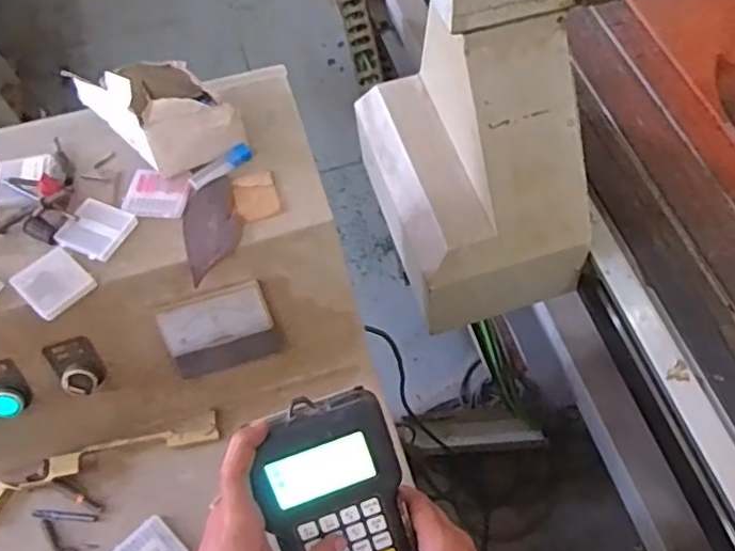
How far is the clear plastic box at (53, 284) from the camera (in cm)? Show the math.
Edges: (26, 303), (79, 263)
True span ≈ 5.9 cm
Apparent span = √((79 − 26)² + (303 − 263)²) = 66 px
Focal length ≈ 650 px
Depth = focal length × true span ÷ apparent span = 650 × 5.9 ÷ 66 = 58.1 cm
